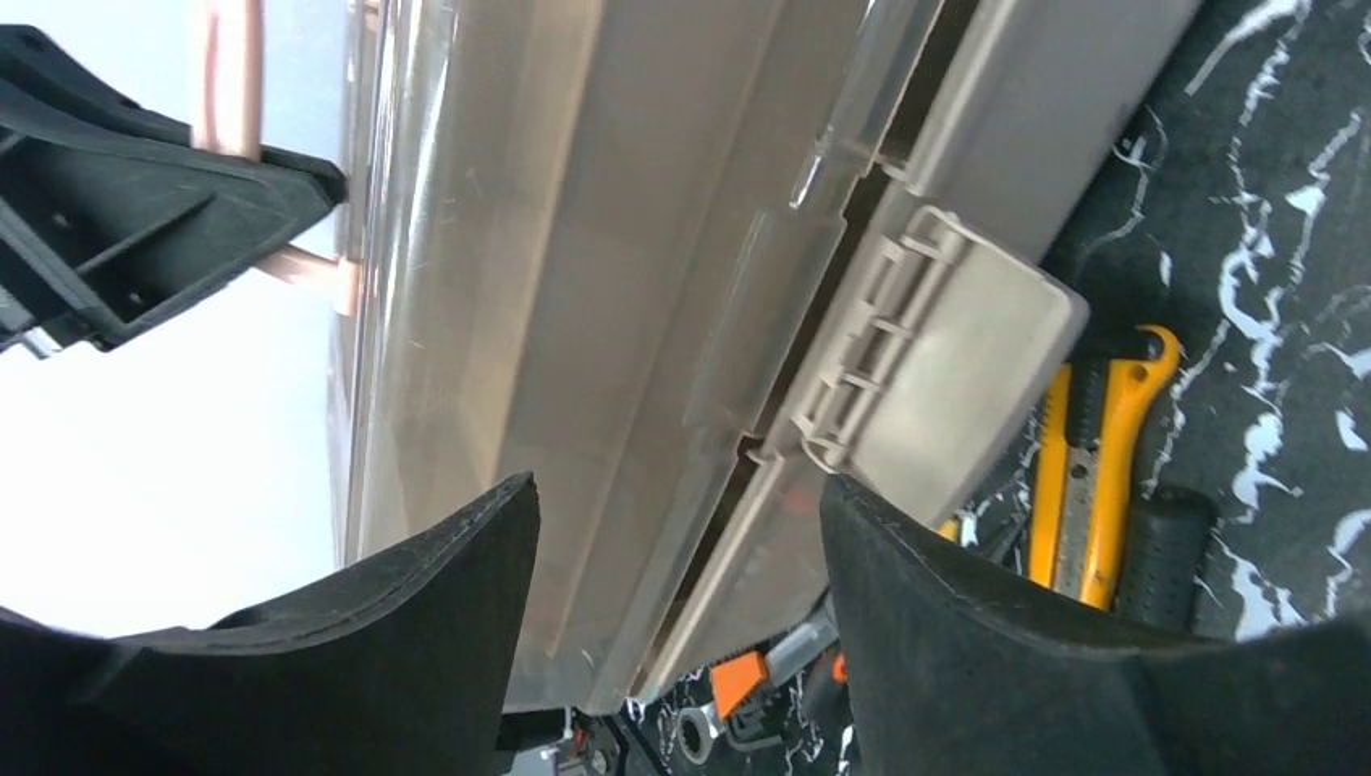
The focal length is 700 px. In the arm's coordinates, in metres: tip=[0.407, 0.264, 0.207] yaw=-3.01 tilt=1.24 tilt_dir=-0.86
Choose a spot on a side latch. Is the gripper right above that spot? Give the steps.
Side latch: at (938, 364)
Spot straight below the gripper: (934, 461)
Offset right in the picture ≈ 0.003 m
Offset up in the picture ≈ 0.028 m
Picture right, in the arm's axes = (cos(yaw), sin(yaw)) = (cos(-3.01), sin(-3.01)) = (-0.991, -0.131)
Picture up, in the arm's axes = (-sin(yaw), cos(yaw)) = (0.131, -0.991)
Move = offset right × picture right + offset up × picture up = 0.003 × (-0.991, -0.131) + 0.028 × (0.131, -0.991) = (0.001, -0.028) m
Target = tip + move = (0.407, 0.264) + (0.001, -0.028) = (0.408, 0.236) m
Length of the move = √(0.001² + (-0.028)²) = 0.028 m
Lined up (within 0.02 m)? 0.028 ≥ 0.02, so no
